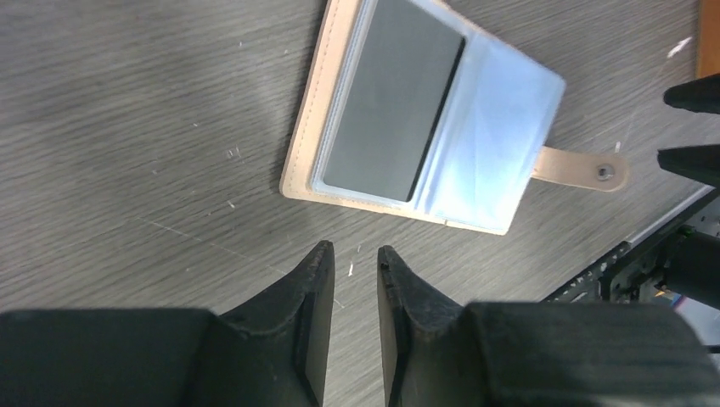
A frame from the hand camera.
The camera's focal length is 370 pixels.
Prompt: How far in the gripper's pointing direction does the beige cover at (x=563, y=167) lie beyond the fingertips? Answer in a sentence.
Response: The forward offset of the beige cover at (x=563, y=167) from the gripper's fingertips along the gripper's axis is 3.3 inches.

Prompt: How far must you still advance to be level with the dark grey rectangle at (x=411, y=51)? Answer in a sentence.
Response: Counting only the direction the gripper points, the dark grey rectangle at (x=411, y=51) is ahead of the jaw tips by 3.0 inches.

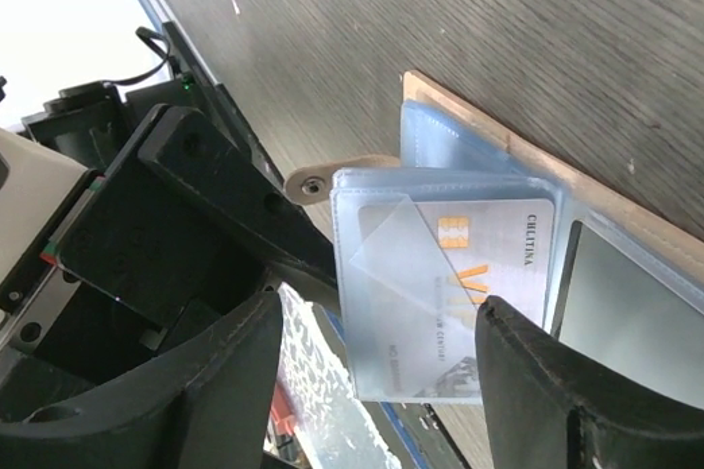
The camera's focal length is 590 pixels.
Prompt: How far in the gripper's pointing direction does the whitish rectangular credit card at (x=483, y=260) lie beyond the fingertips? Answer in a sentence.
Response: The forward offset of the whitish rectangular credit card at (x=483, y=260) from the gripper's fingertips along the gripper's axis is 0.6 inches.

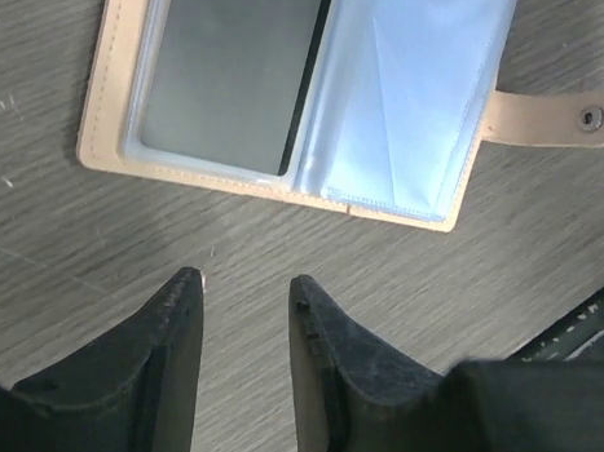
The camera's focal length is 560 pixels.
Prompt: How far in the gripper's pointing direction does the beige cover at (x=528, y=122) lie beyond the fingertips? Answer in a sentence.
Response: The forward offset of the beige cover at (x=528, y=122) from the gripper's fingertips along the gripper's axis is 3.8 inches.

